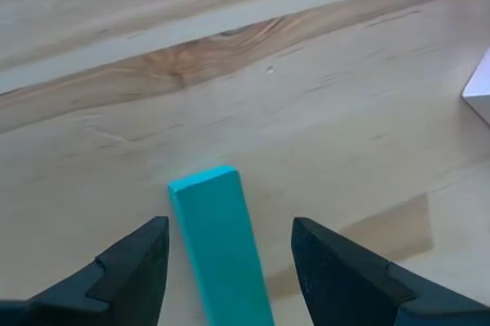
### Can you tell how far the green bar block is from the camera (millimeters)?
129 millimeters

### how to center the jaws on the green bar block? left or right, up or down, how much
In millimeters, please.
Left by 4 millimeters / down by 18 millimeters

